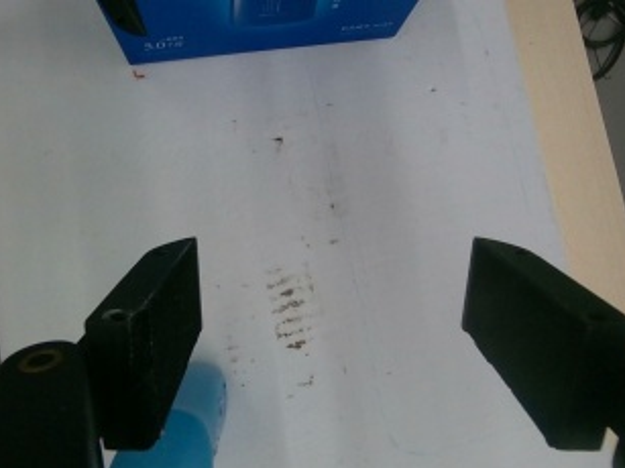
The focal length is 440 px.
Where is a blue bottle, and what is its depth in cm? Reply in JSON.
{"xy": [174, 464], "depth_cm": 20.3}
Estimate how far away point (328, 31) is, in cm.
38.6
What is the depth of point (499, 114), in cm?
42.0
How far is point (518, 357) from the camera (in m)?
0.084
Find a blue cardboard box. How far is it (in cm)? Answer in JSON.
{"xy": [165, 29], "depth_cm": 34.0}
